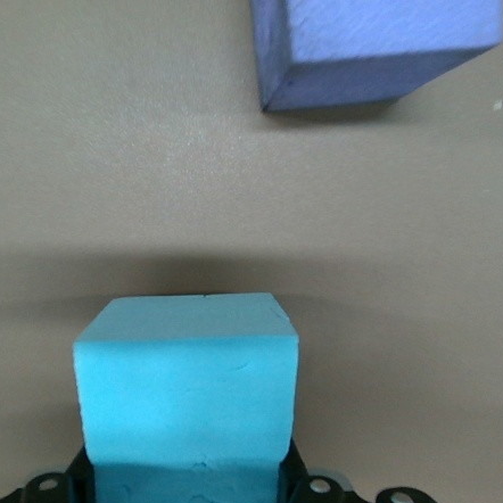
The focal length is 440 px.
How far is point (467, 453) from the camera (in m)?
0.21
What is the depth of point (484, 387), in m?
0.21
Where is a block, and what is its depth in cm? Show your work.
Position in the image: (186, 378)
Endpoints: (82, 418), (292, 411)
Size in the image = √((292 − 82)² + (418 − 411)²) = 210 px
Actual size ≈ 5.9 cm
Depth = focal length × actual size / size in the image = 440 × 5.9 / 210 = 12.4 cm
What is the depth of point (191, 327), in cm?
12.8
